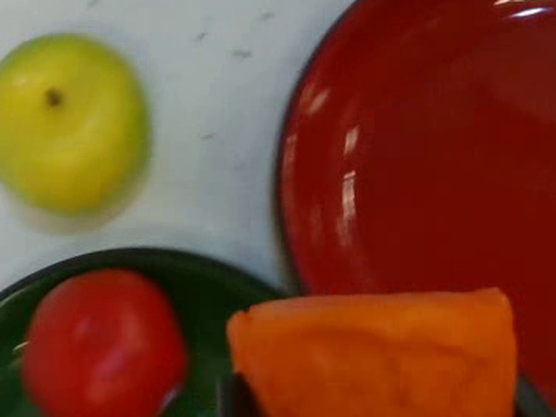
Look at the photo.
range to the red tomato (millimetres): 376
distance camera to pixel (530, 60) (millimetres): 462
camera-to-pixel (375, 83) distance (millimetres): 464
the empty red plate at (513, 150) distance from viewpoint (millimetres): 445
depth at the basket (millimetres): no basket in view
